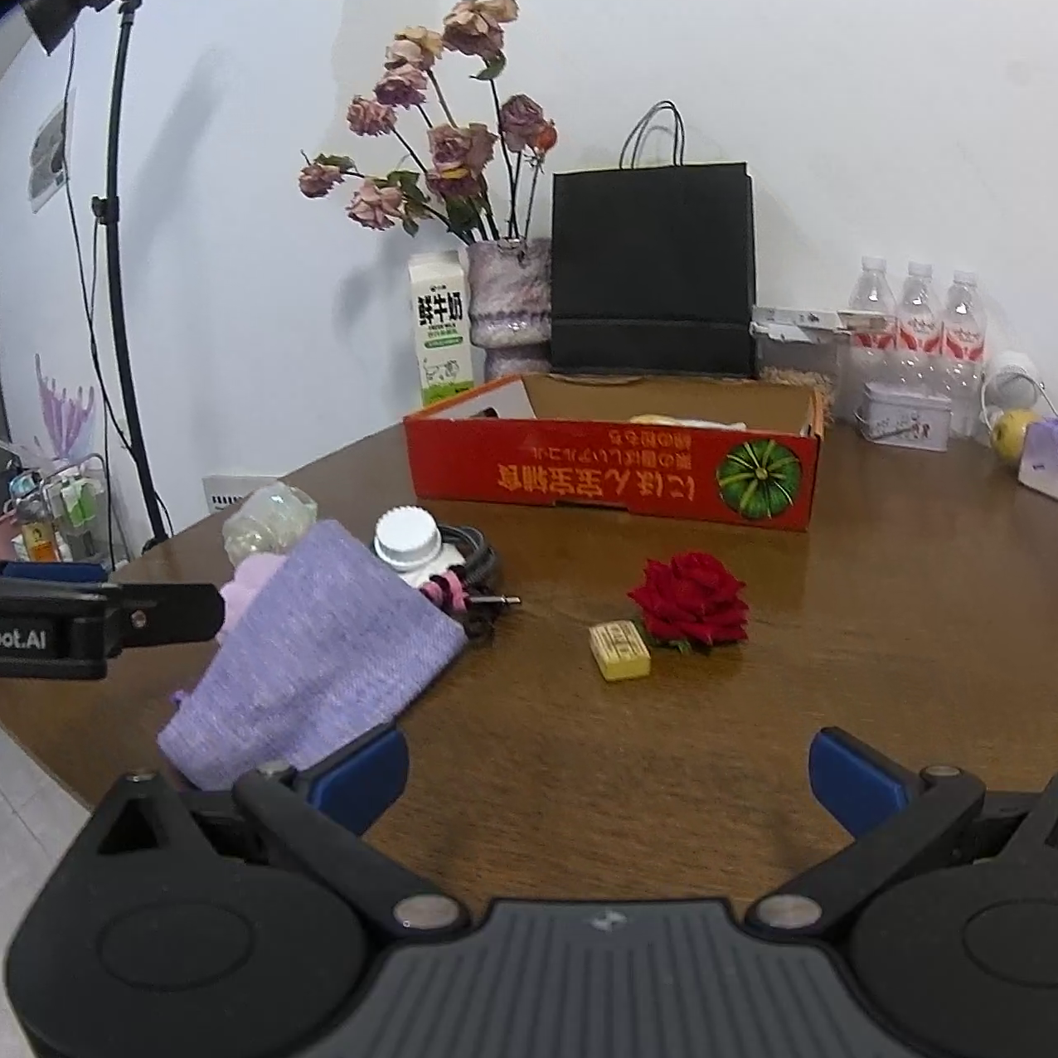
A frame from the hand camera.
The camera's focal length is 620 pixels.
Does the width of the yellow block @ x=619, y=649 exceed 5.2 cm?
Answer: no
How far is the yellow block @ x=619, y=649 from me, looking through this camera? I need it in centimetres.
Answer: 28.2 cm
